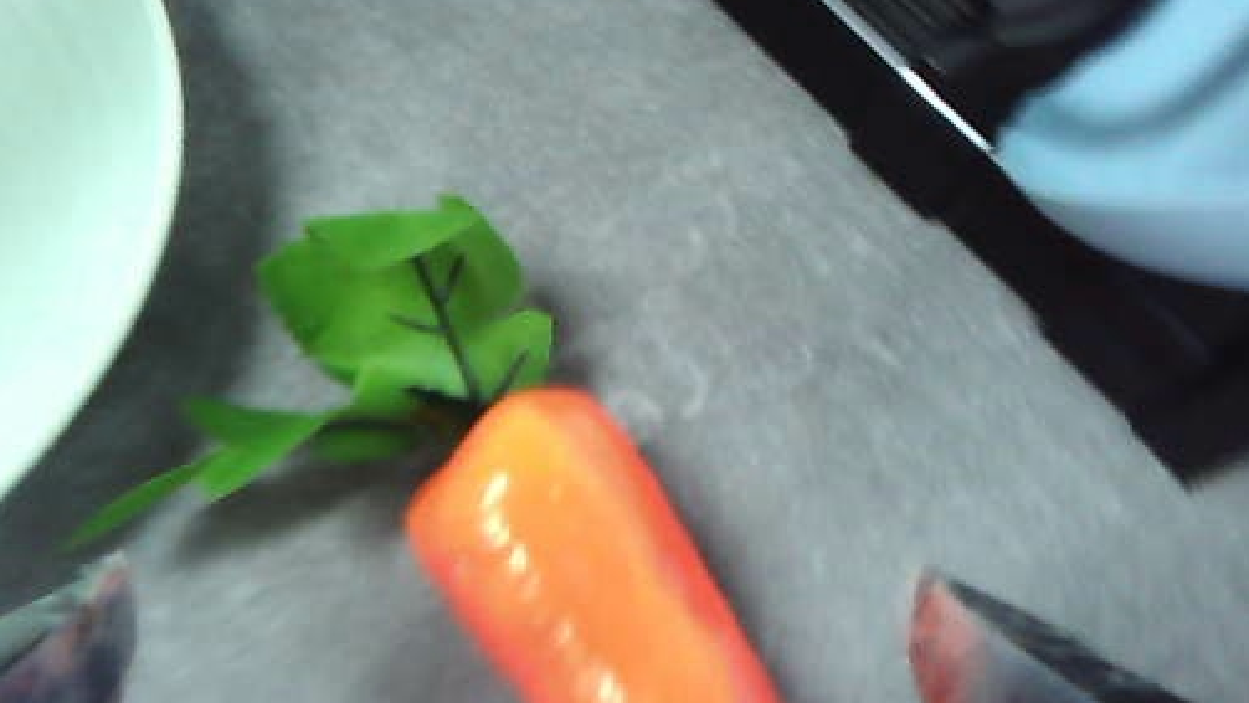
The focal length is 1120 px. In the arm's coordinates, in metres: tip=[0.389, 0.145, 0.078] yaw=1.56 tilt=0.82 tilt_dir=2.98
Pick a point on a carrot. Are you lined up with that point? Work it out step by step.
Carrot: pixel (562, 557)
Where the gripper would land, going straight down: (459, 694)
Gap right in the image: about 0.010 m
Gap up in the image: about 0.015 m
Image right, in the arm's axes = (cos(yaw), sin(yaw)) = (cos(1.56), sin(1.56)) = (0.011, 1.000)
Image up, in the arm's axes = (-sin(yaw), cos(yaw)) = (-1.000, 0.011)
Move = gap right * image right + gap up * image up = 0.010 * (0.011, 1.000) + 0.015 * (-1.000, 0.011) = (-0.015, 0.010) m
Goal = tip + move = (0.389, 0.145) + (-0.015, 0.010) = (0.374, 0.155) m
Length of the move = sqrt((-0.015)^2 + 0.010^2) = 0.018 m
Lined up (within 0.02 m)? 0.018 < 0.02, so yes
